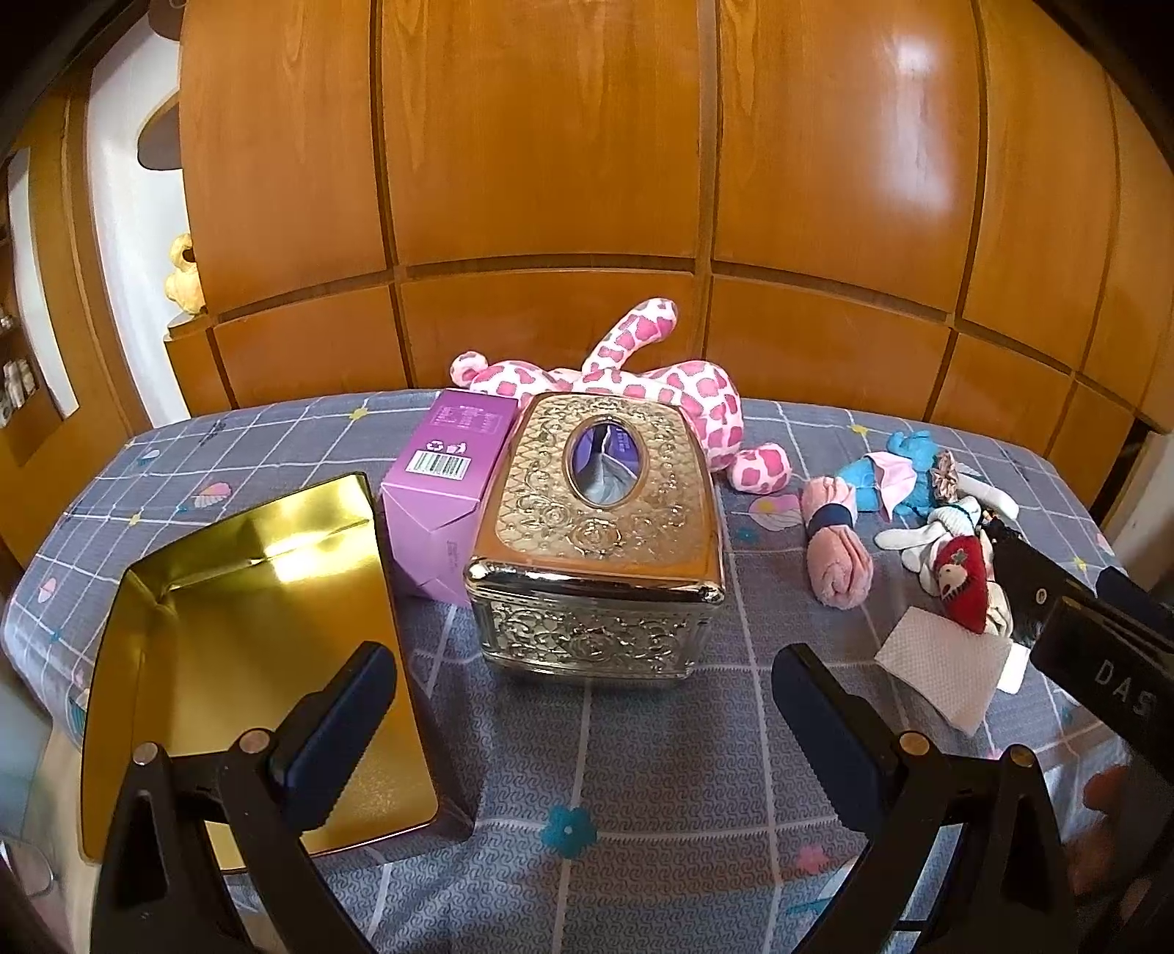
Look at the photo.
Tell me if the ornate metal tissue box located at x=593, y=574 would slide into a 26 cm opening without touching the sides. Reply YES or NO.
YES
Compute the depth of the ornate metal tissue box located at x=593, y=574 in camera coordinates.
18.5 cm
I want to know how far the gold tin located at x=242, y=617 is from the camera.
27.3 cm
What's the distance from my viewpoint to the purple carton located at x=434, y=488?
23.3 cm
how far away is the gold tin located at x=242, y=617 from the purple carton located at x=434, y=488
21.5 cm
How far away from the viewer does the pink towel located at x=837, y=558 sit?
27.6 cm
